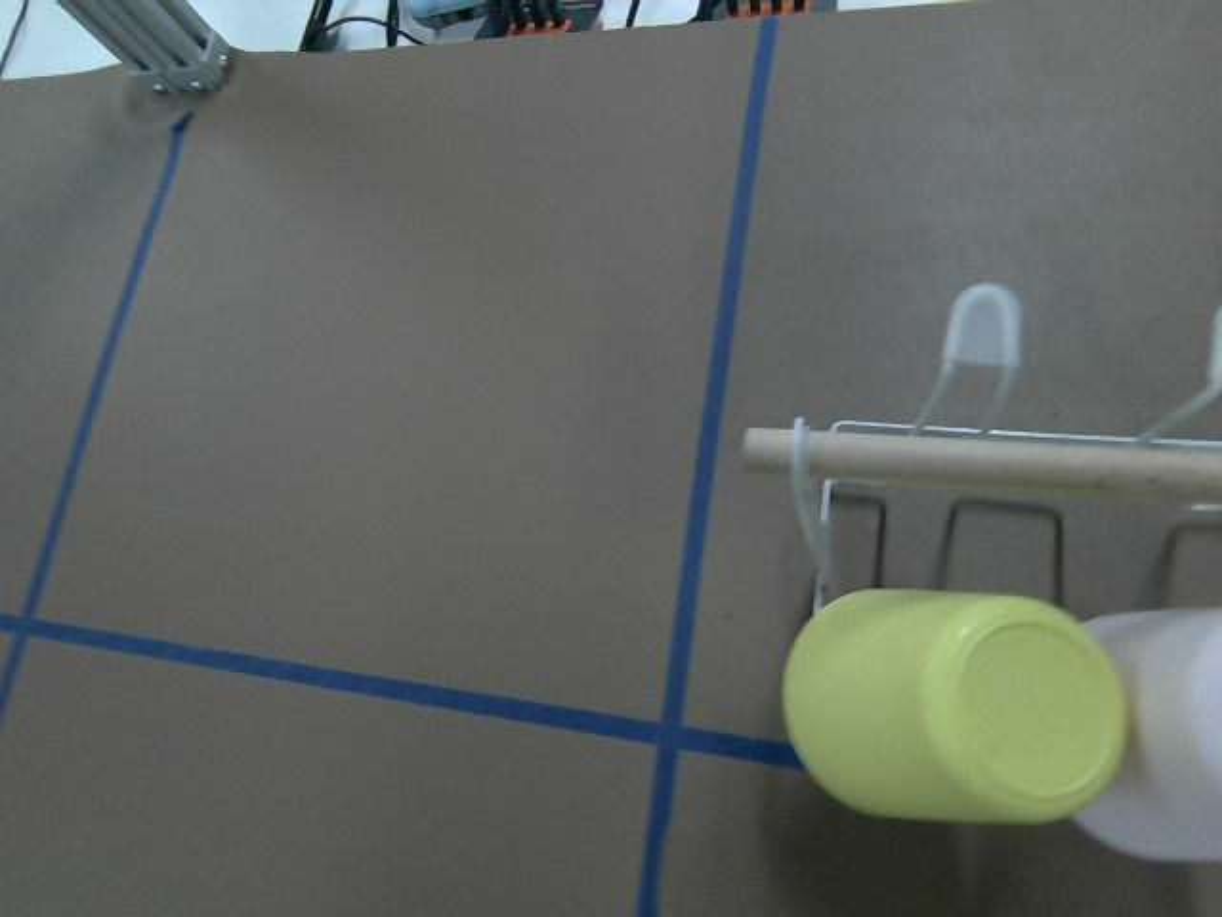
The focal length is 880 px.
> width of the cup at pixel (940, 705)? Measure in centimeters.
6.3
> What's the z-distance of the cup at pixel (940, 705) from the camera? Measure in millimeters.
221
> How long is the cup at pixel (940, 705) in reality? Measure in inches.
4.0
